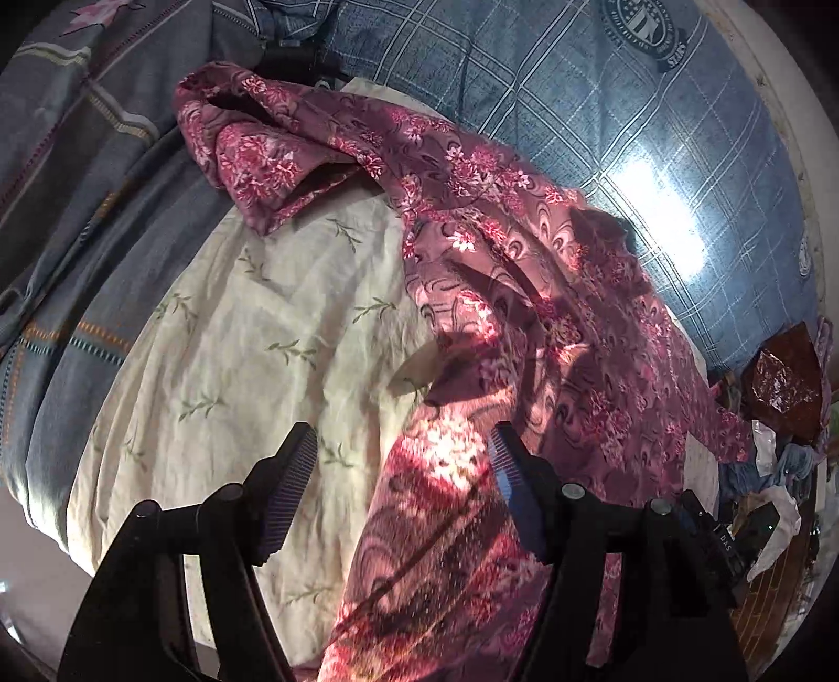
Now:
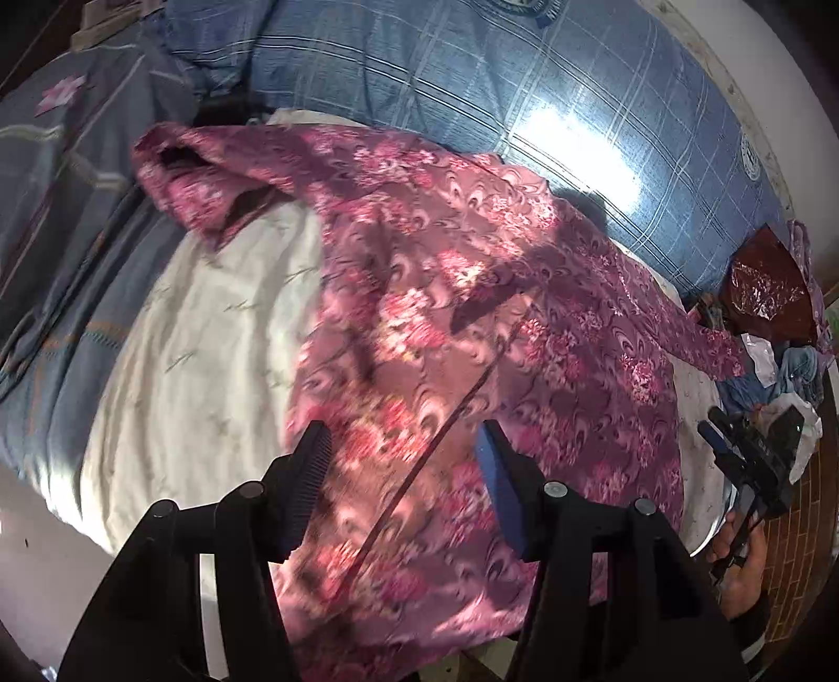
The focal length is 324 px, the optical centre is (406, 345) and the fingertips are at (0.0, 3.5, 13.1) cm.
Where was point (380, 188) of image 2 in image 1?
[472, 202]
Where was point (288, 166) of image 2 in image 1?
[370, 146]
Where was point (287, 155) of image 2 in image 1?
[367, 133]
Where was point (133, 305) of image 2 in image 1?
[141, 307]
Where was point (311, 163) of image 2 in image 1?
[396, 150]
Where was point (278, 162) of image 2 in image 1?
[359, 138]
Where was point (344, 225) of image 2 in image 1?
[431, 238]
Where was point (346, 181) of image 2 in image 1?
[437, 184]
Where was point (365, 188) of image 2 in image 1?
[457, 198]
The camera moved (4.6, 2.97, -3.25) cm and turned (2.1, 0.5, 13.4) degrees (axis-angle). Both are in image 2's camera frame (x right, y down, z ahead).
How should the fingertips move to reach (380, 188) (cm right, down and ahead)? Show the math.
Match in image 1: (472, 202)
Lens distortion: too large to triangulate
Estimated depth ≈ 25.9 cm
Right of the camera ≈ -2.3 cm
Down from the camera ≈ -13.7 cm
From the fingertips = (right, down, depth) − fingertips = (-2.3, -13.7, 25.9) − (0.0, 3.5, 13.1) = (-2.3, -17.2, 12.8) cm
Between the fingers? no
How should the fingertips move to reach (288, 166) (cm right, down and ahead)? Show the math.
Match in image 1: (370, 146)
Lens distortion: too large to triangulate
Estimated depth ≈ 22.3 cm
Right of the camera ≈ -9.6 cm
Down from the camera ≈ -14.6 cm
From the fingertips = (right, down, depth) − fingertips = (-9.6, -14.6, 22.3) − (0.0, 3.5, 13.1) = (-9.6, -18.1, 9.2) cm
Between the fingers? no
